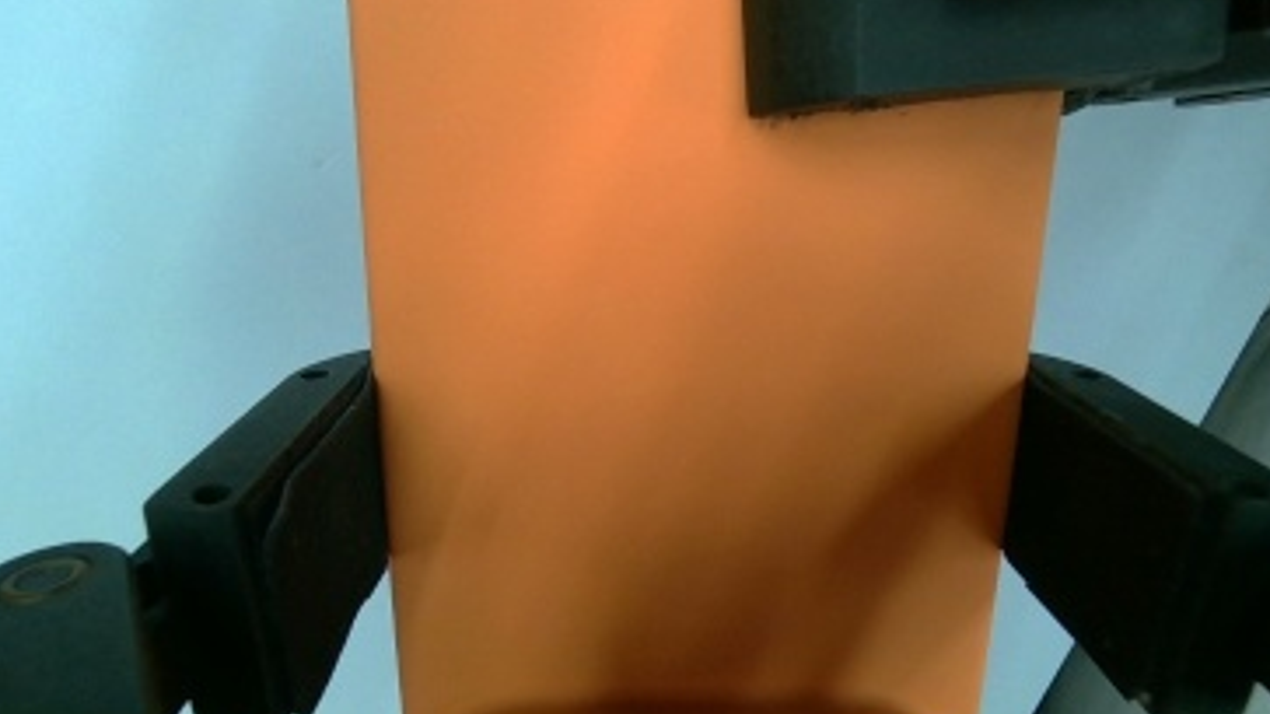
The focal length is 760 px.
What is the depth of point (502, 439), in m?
0.082
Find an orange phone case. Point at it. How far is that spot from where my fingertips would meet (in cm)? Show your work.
Where the fingertips would meet: pixel (711, 409), depth ~ 11.2 cm
Orange phone case: pixel (701, 299), depth ~ 7.9 cm
Ahead = object depth - fingertip depth = 7.9 - 11.2 = -3.3 cm
Right of the fingertips ~ -0.4 cm
Down from the fingertips ~ -1.2 cm
Straight-line distance = sqrt(ahead**2 + right**2 + down**2) = sqrt((-3.3)**2 + (-0.4)**2 + (-1.2)**2) = 3.5 cm
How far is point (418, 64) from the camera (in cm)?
7.3
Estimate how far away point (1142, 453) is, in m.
0.069
